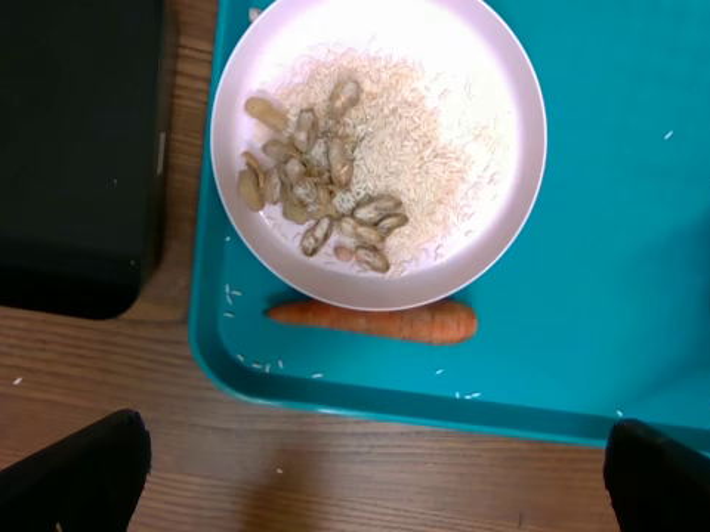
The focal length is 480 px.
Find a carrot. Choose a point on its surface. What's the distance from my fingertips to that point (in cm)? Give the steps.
Where the fingertips would meet: pixel (373, 437), depth ~ 9.5 cm
Carrot: pixel (441, 324), depth ~ 28.9 cm
Forward = object depth - fingertip depth = 28.9 - 9.5 = 19.4 cm
Right of the fingertips ~ 3.9 cm
Down from the fingertips ~ 0.1 cm
Distance = sqrt(forward**2 + right**2 + down**2) = sqrt(19.4**2 + 3.9**2 + 0.1**2) = 19.8 cm
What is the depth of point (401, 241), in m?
0.292
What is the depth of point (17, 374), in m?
0.308
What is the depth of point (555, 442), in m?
0.344
